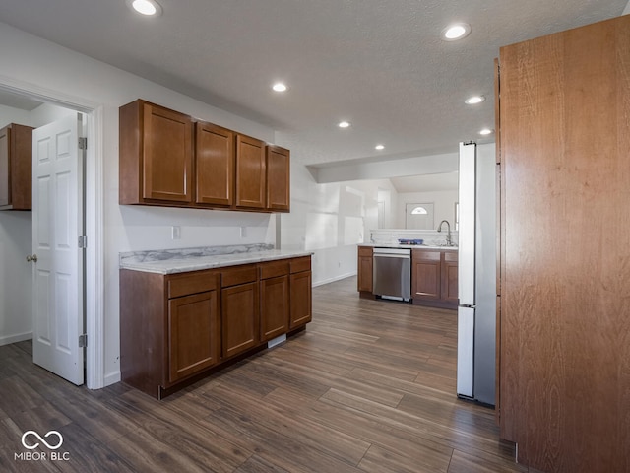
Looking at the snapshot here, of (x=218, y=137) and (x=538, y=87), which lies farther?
(x=218, y=137)

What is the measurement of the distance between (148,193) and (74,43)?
1.11 m

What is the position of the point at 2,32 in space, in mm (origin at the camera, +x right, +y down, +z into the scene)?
(-1951, -1275, 1954)

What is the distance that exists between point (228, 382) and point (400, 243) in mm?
4235

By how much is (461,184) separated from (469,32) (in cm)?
96

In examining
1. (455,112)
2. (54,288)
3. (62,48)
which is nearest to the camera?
(62,48)

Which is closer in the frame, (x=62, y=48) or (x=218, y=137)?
(x=62, y=48)

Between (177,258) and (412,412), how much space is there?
2292mm

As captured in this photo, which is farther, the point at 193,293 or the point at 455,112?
the point at 455,112

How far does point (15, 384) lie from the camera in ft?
7.88

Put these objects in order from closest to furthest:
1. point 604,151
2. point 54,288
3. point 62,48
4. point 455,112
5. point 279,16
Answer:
point 604,151
point 279,16
point 62,48
point 54,288
point 455,112

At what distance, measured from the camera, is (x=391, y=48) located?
2.21m

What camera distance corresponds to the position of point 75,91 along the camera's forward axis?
2.28 metres

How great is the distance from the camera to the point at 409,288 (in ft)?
17.0

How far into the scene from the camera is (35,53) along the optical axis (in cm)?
209

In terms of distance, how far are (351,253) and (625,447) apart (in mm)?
7068

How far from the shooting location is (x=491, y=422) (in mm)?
1984

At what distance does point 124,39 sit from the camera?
2.11 meters

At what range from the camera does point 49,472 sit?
1559 mm

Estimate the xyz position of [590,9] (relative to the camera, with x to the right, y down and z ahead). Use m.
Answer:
(1.58, -1.31, 1.80)

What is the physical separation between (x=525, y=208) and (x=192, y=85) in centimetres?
274

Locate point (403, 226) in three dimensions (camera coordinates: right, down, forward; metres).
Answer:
(3.32, -0.39, 11.78)

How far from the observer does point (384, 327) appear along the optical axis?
12.9 ft
